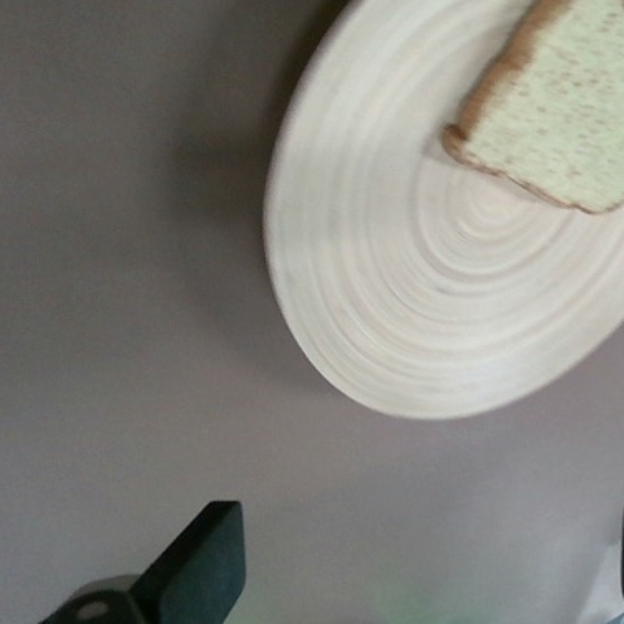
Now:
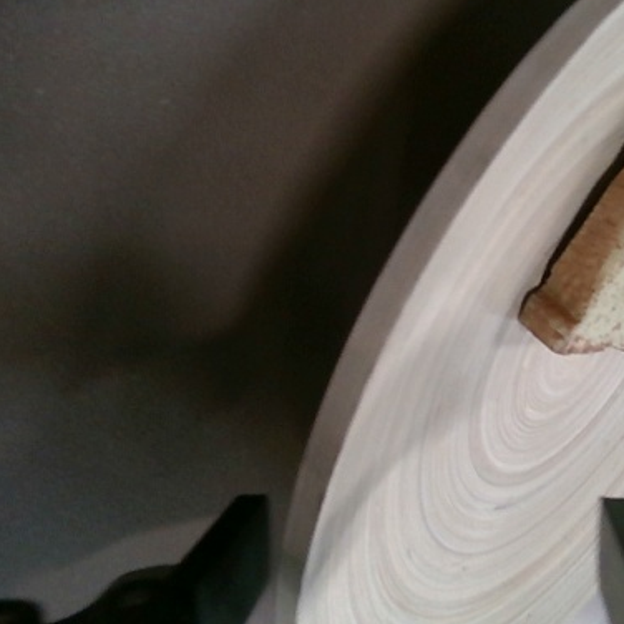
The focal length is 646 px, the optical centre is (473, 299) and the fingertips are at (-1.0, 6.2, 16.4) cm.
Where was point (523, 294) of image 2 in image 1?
[442, 126]
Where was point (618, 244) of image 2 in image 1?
[492, 94]
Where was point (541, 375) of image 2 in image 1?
[470, 198]
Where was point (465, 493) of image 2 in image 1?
[414, 268]
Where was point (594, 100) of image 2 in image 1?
out of view
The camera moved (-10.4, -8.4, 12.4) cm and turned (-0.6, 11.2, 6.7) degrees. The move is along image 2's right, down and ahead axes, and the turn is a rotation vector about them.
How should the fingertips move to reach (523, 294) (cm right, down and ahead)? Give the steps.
Match in image 1: (442, 126)
Lens distortion: small
Without the rotation = (442, 126) rotated by (0.6, -11.2, -6.7) degrees = (291, 126)
Shift in x = 291 − 523 = -232 px
Pixels from centre = 291 − 473 = -182 px
Depth = (focal length × move right − pixels from centre × move ahead) ÷ shift = (646 × (-10.4) − (-182) × 12.4) ÷ (-232) = (-6718.4 − (-2256.8)) ÷ (-232) = -4461.6 ÷ (-232) = 19.2 cm
Right of the camera = (x − centre x) × depth ÷ focal length = (523 − 473) × 19.2 ÷ 646 = 1.5 cm
Down from the camera = (y − centre y) × depth ÷ focal length = (294 − 299) × 19.2 ÷ 646 = -0.1 cm
From the fingertips = (right, down, depth) − fingertips = (1.5, -0.1, 19.2) − (-1.0, 6.2, 16.4) = (2.5, -6.3, 2.8) cm
Would the fingertips close on that exact spot? no
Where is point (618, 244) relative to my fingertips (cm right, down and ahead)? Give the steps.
Match in image 1: (492, 94)
Lens distortion: small
Without the rotation = (492, 94) rotated by (0.6, -11.2, -6.7) degrees = (340, 90)
Shift in x = 340 − 618 = -278 px
Pixels from centre = 340 − 473 = -133 px
Depth = (focal length × move right − pixels from centre × move ahead) ÷ shift = (646 × (-10.4) − (-133) × 12.4) ÷ (-278) = (-6718.4 − (-1649.2)) ÷ (-278) = -5069.2 ÷ (-278) = 18.2 cm
Right of the camera = (x − centre x) × depth ÷ focal length = (618 − 473) × 18.2 ÷ 646 = 4.1 cm
Down from the camera = (y − centre y) × depth ÷ focal length = (244 − 299) × 18.2 ÷ 646 = -1.5 cm
From the fingertips = (right, down, depth) − fingertips = (4.1, -1.5, 18.2) − (-1.0, 6.2, 16.4) = (5.1, -7.7, 1.8) cm
Would the fingertips close on that exact spot? no
